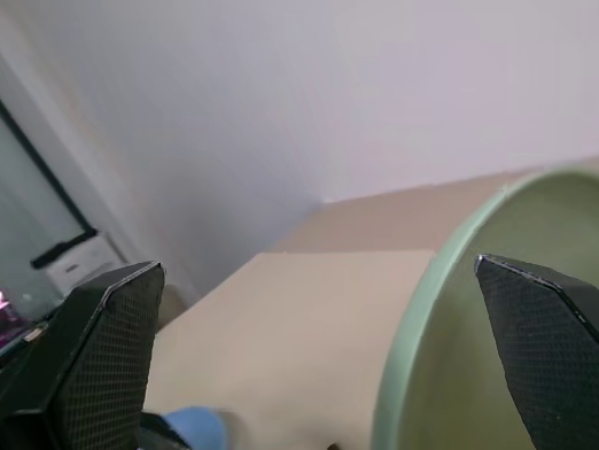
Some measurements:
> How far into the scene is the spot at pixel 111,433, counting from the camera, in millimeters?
68 mm
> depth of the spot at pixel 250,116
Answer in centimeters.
97.4 cm
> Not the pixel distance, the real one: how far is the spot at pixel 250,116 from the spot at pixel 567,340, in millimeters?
947 mm
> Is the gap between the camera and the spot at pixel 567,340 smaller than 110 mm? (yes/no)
Yes
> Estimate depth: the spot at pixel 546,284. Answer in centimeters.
7.9 cm
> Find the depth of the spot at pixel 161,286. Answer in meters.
0.097 m
